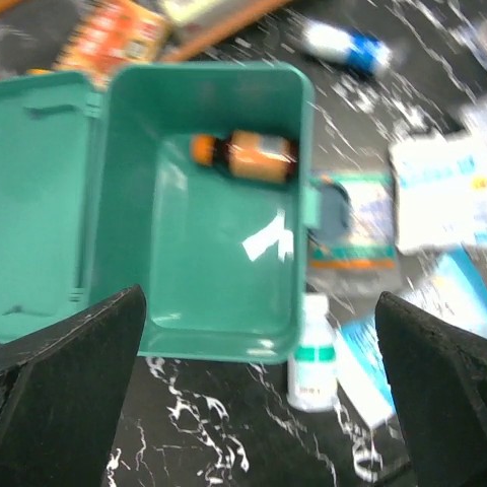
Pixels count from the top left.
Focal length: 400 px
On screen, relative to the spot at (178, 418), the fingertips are higher.
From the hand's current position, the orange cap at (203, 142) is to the left.
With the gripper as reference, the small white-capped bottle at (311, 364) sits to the right.
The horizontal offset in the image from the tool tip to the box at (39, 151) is 19 centimeters to the left.
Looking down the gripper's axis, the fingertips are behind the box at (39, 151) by 20 centimeters.
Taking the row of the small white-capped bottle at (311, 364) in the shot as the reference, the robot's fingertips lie above it.
